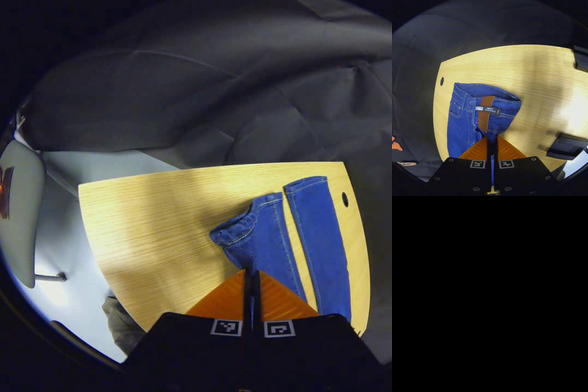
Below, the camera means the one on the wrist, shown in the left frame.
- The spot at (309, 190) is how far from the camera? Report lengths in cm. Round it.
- Approx. 31 centimeters
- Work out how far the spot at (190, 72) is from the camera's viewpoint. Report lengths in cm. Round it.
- Approx. 45 centimeters
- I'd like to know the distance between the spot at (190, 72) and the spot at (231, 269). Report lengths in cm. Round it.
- Approx. 62 centimeters
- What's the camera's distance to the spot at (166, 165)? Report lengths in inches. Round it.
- Approx. 43 inches
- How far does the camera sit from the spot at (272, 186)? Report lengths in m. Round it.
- Approx. 0.27 meters
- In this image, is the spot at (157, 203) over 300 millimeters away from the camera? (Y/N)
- N
